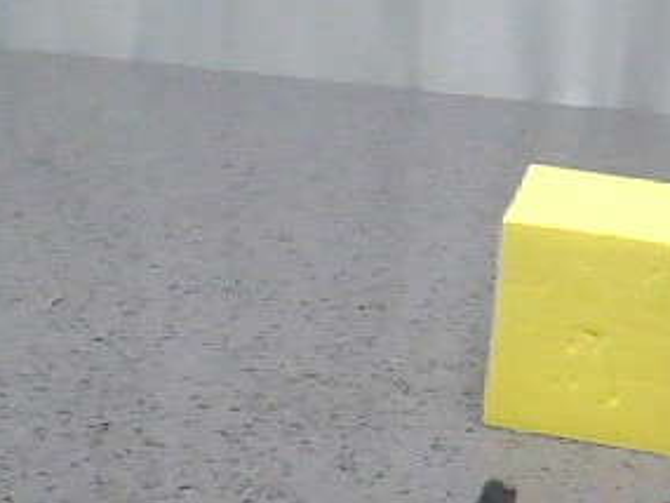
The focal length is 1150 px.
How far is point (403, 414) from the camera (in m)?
0.332
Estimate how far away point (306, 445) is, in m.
0.311
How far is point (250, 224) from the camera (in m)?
0.471
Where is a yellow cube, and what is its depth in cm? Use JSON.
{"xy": [607, 309], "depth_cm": 30.9}
